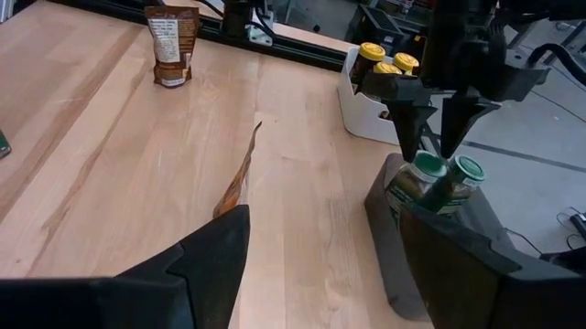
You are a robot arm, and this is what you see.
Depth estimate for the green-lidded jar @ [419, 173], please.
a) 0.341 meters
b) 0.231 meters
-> a
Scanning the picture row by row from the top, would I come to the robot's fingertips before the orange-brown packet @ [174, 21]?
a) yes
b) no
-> b
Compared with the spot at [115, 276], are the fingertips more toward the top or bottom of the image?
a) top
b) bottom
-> a
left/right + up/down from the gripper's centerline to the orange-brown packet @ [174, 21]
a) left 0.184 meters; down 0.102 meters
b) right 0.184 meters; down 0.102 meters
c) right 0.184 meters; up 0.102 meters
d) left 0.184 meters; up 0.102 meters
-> d
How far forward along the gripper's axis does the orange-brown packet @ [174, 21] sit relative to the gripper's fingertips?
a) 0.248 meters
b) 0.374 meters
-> b
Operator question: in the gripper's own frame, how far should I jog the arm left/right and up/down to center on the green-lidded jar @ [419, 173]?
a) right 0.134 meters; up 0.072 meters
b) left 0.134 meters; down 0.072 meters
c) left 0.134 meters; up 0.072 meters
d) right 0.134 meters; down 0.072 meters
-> d
